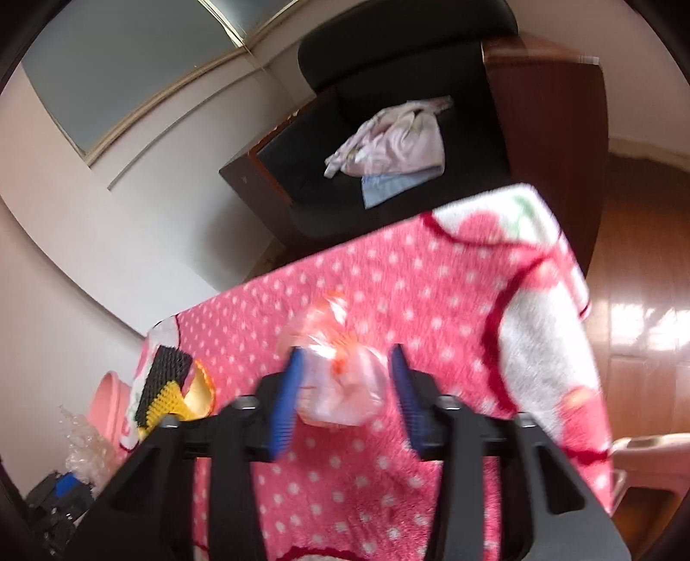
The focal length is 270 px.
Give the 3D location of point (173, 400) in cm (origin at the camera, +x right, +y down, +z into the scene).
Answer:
(-15.5, 10.4, 18.5)

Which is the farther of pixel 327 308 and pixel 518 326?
pixel 327 308

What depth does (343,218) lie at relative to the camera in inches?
22.64

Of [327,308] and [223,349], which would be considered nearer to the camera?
[327,308]

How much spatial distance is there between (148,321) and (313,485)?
818 mm

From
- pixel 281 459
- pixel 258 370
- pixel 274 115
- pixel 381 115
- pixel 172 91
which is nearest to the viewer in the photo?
pixel 281 459

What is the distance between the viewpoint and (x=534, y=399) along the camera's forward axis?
0.280ft

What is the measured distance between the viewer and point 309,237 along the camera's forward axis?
0.687 m

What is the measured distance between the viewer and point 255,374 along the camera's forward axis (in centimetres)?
18.8

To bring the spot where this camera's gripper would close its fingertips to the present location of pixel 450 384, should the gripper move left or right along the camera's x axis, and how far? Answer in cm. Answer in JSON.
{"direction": "right", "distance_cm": 4.9}

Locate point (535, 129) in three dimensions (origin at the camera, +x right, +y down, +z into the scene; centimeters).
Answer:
(26.9, -22.1, 25.8)

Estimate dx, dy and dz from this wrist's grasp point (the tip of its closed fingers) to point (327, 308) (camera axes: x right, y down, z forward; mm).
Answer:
(-12, -24, 13)

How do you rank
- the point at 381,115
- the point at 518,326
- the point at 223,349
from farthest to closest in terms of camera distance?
the point at 381,115, the point at 223,349, the point at 518,326

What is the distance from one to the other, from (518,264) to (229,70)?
1.413 metres

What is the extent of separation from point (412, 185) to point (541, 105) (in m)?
0.287

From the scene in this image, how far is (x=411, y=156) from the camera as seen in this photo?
0.496 m

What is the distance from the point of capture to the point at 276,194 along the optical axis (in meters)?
0.671

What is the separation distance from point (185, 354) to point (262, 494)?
0.567 ft

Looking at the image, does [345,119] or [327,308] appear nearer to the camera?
[327,308]

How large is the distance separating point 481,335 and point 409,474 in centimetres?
7.7

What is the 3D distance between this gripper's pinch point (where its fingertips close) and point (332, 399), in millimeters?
29

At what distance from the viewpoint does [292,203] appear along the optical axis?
68.9 cm

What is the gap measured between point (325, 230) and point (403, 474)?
1.889ft

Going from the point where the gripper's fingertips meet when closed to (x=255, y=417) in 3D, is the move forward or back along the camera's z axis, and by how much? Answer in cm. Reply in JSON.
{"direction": "back", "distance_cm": 5.7}

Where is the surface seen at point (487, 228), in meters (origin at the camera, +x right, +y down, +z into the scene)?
(0.086, -0.034, 0.144)

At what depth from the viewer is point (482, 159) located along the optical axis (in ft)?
1.282

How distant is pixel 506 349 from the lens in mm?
107
